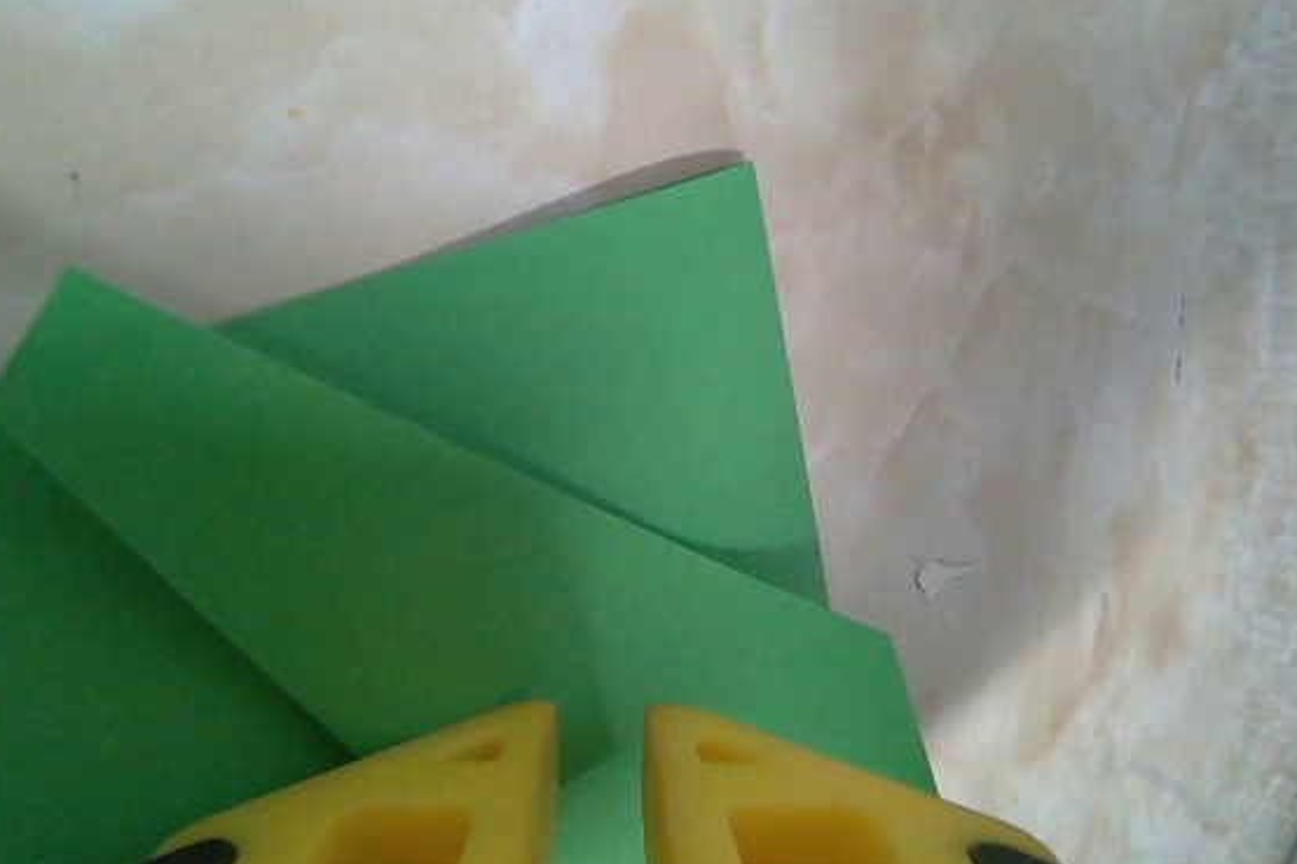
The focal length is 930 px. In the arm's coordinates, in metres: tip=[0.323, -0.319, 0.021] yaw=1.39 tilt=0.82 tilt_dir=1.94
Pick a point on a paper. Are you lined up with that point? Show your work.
Paper: at (401, 579)
Where the gripper would land if it went straight down: (568, 735)
Gap right in the picture ≈ -0.020 m
Gap up in the picture ≈ 0.021 m
Picture right, in the arm's axes = (cos(yaw), sin(yaw)) = (cos(1.39), sin(1.39)) = (0.180, 0.984)
Picture up, in the arm's axes = (-sin(yaw), cos(yaw)) = (-0.984, 0.180)
Move = gap right × picture right + gap up × picture up = -0.020 × (0.180, 0.984) + 0.021 × (-0.984, 0.180) = (-0.024, -0.016) m
Target = tip + move = (0.323, -0.319) + (-0.024, -0.016) = (0.299, -0.335) m
Distance to move = √((-0.024)² + (-0.016)²) = 0.029 m
Lined up (within 0.02 m)? 0.029 ≥ 0.02, so no
